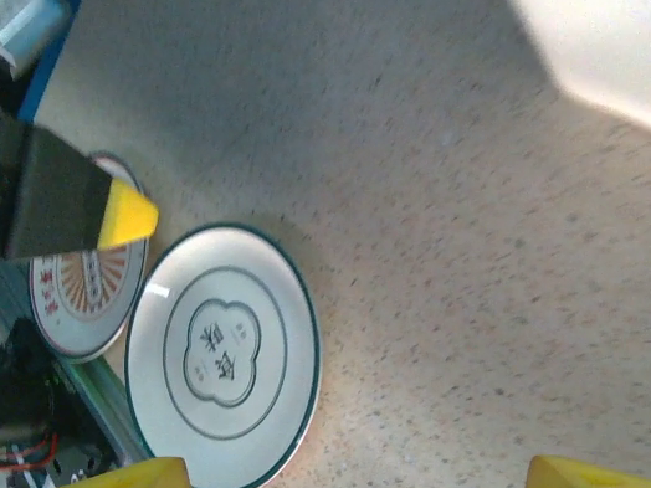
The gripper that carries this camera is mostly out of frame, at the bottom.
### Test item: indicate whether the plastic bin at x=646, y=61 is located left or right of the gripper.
Right, no doubt.

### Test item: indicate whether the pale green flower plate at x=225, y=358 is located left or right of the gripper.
Left, no doubt.

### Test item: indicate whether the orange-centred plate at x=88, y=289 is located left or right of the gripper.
Left, no doubt.

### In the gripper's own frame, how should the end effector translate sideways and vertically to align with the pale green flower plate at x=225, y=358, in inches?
It's 3.4 inches left and 4.3 inches down.

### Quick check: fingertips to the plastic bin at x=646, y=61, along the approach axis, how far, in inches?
Estimated 4.1 inches.

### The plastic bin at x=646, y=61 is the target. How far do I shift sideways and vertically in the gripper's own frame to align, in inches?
It's 3.7 inches right and 2.9 inches up.

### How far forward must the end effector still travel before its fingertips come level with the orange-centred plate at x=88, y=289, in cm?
Approximately 31.7 centimetres.

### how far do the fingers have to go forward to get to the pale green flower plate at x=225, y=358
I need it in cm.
Close to 21.0 centimetres.

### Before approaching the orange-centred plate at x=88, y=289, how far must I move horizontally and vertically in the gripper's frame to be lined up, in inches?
Shift 9.2 inches left and 4.3 inches down.

